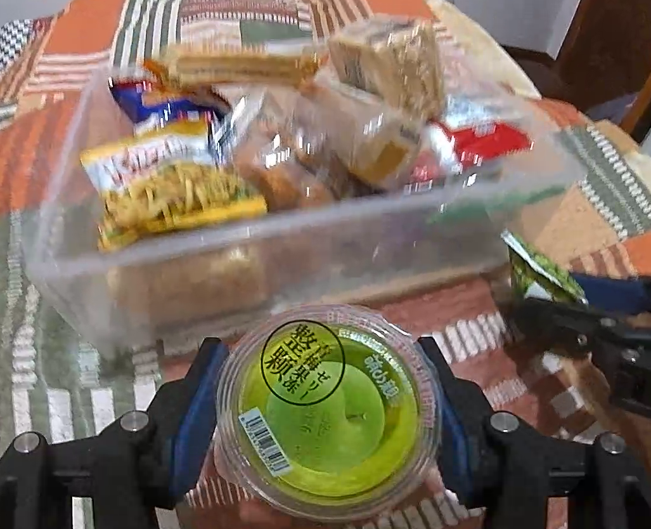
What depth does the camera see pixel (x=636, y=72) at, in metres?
1.316 m.
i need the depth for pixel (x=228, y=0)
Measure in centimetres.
It's 49.8 cm away.
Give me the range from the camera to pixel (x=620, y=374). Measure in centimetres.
9.7 cm from the camera.
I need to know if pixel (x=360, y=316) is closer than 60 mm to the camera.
No
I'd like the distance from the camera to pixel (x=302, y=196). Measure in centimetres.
About 17.2 cm from the camera.
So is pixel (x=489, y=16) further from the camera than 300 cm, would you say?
No
